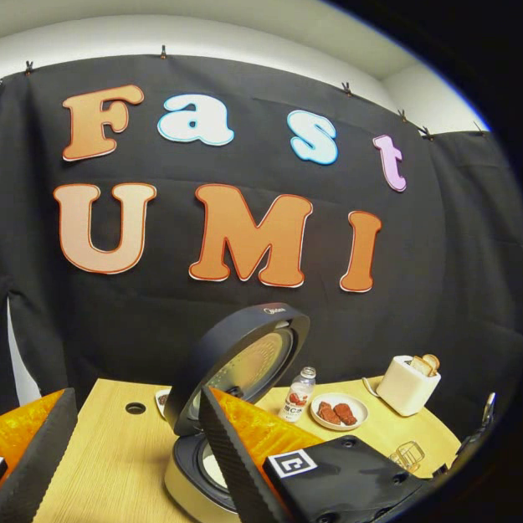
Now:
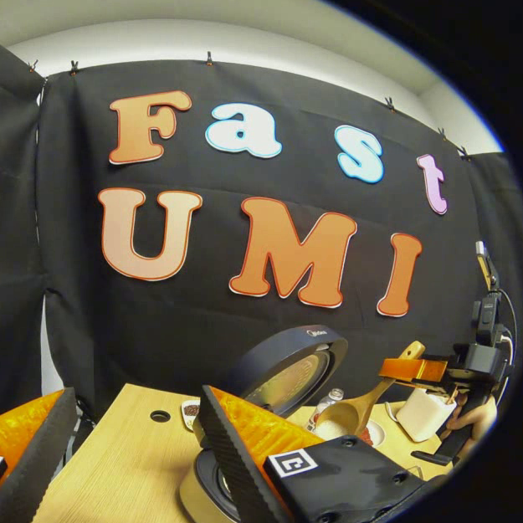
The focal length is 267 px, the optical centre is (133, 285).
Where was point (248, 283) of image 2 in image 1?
[207, 268]
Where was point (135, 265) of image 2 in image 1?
[95, 259]
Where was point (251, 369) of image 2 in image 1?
[211, 350]
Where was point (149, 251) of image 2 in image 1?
[107, 244]
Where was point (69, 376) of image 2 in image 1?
[41, 374]
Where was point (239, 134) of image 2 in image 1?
[192, 124]
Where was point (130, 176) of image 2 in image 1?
[85, 171]
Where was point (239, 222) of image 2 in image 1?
[194, 209]
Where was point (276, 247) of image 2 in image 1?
[233, 231]
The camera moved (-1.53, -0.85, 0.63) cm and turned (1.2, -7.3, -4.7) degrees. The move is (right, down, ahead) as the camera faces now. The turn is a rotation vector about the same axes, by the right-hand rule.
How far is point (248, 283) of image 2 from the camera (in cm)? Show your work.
Same point in image 1: (207, 268)
Lens distortion: too large to triangulate
Estimated depth: about 73.1 cm
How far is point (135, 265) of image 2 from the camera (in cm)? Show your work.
Same point in image 1: (95, 259)
Lens distortion: small
With the camera's turn undone = (95, 259) rotated by (-1.2, 7.3, 4.7) degrees = (131, 263)
Disparity in x = 131 - 135 = -4 px, too small to triangulate
Estimated depth: about 86.2 cm
